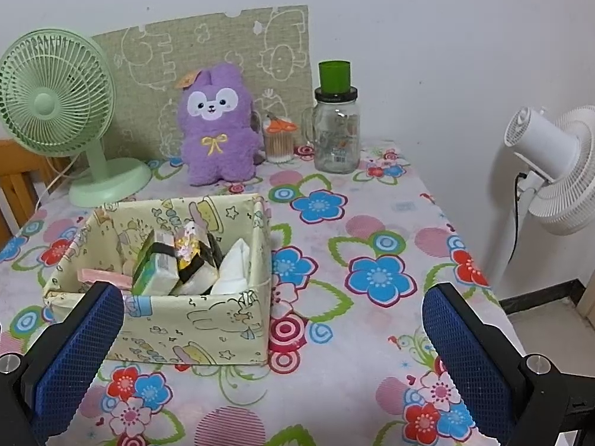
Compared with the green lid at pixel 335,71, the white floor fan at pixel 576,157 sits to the right in the photo.
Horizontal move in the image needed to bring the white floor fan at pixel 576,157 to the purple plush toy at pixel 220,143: left.
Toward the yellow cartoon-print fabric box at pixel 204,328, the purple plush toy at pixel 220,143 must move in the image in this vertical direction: down.
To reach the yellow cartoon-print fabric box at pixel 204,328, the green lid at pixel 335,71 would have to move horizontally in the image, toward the left.
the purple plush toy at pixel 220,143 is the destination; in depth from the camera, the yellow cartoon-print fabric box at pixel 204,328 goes farther
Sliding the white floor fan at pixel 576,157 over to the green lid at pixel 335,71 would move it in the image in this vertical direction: up.
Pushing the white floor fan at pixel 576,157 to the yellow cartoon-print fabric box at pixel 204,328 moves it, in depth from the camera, closer
